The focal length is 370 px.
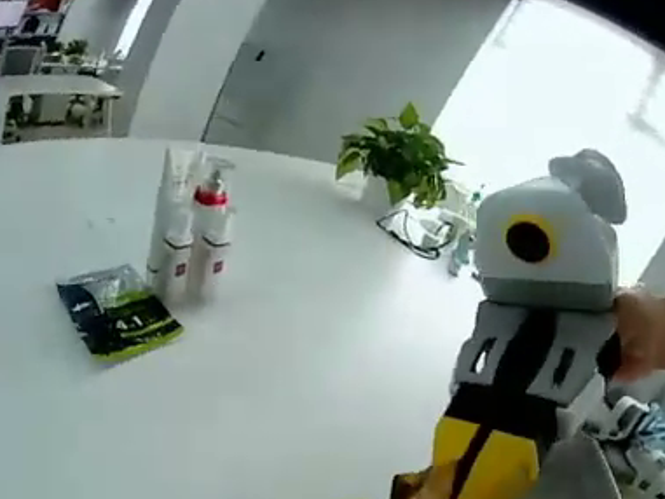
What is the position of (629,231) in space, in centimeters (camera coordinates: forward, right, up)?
(180.9, 185.3, 23.4)

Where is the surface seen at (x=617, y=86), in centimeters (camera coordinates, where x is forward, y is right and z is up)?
(179.3, 179.3, 127.4)

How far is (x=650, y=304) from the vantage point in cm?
18.1

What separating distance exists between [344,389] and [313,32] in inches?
133.70

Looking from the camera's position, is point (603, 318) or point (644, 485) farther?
point (644, 485)

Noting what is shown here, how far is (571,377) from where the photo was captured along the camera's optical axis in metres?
0.131

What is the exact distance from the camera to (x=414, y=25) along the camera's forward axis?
99.76 inches

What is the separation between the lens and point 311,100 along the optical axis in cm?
303.2

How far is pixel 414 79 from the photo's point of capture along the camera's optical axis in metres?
2.574

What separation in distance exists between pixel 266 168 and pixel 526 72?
205.3cm

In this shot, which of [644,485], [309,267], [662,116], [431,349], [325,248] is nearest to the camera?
[431,349]

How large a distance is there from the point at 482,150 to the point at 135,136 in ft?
8.243

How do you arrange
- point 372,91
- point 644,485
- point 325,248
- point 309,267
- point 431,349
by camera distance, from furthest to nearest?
1. point 372,91
2. point 644,485
3. point 325,248
4. point 309,267
5. point 431,349

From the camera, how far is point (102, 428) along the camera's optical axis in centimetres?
24.0

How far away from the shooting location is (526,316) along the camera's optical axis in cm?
17.7

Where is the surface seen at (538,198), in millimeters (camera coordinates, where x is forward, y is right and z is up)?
(154, 94, 29)

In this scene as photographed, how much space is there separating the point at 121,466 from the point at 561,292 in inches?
12.82

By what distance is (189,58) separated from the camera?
2.381 meters

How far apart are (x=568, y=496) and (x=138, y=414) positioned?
1.174ft

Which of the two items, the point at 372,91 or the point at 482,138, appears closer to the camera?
the point at 482,138

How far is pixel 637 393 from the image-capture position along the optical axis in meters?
1.207

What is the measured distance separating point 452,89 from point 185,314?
2587 millimetres

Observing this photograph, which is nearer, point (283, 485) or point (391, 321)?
point (283, 485)
